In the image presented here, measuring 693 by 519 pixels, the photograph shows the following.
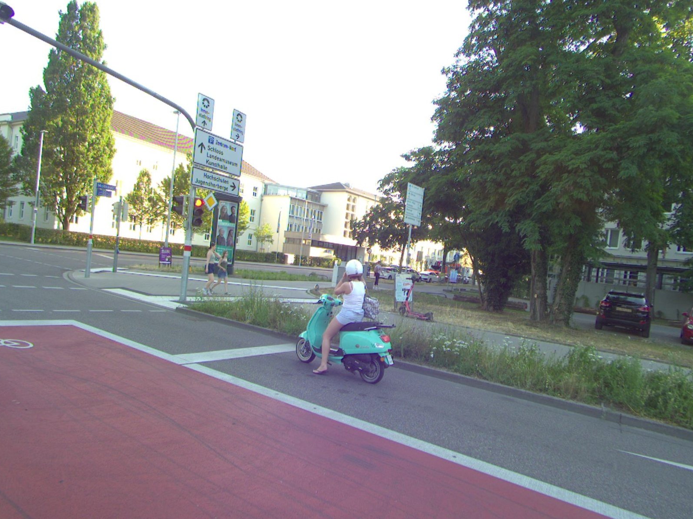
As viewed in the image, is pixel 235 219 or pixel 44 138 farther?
pixel 44 138

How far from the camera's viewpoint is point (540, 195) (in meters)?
15.3

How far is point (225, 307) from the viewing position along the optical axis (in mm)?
10771

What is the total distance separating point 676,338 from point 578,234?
775 cm

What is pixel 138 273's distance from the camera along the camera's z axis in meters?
20.5

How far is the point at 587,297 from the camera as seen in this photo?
32.3 m

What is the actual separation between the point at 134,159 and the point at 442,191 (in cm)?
4953

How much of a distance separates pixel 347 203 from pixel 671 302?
5580 centimetres

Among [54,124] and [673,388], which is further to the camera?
[54,124]

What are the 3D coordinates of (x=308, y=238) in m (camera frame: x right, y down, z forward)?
(-5.88, -3.10, 64.95)

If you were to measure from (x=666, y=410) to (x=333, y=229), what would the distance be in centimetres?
7432

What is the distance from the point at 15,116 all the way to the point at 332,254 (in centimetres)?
4859

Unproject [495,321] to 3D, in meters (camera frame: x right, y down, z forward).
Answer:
(5.04, 2.03, 14.45)

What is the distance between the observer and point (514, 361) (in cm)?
728

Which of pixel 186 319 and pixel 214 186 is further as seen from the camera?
pixel 214 186

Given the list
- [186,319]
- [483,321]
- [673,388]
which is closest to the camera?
[673,388]

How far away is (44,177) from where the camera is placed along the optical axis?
132ft

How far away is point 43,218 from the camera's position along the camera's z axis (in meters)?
49.2

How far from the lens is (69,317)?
8.13 meters

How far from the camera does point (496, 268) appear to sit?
66.1ft

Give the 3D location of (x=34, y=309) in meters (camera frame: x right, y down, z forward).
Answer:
(-6.28, 0.96, 8.49)

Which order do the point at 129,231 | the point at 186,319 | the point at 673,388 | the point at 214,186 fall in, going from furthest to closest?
1. the point at 129,231
2. the point at 214,186
3. the point at 186,319
4. the point at 673,388

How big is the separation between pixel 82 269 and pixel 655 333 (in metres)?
26.4
